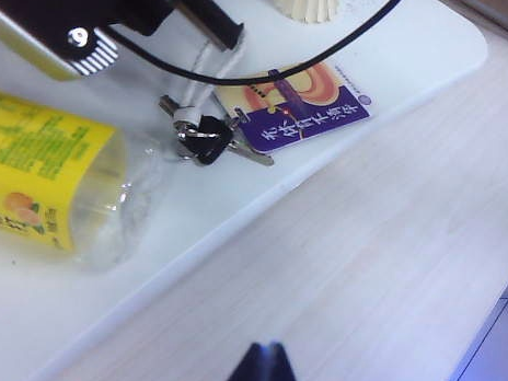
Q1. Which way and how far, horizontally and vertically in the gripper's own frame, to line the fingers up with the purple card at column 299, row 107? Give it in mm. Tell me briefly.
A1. Shift 7 mm left and 61 mm down.

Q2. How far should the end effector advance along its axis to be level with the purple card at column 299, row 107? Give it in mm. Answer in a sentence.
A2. Moving straight along its axis, the tool tip reaches the level of the purple card at column 299, row 107 after 265 mm.

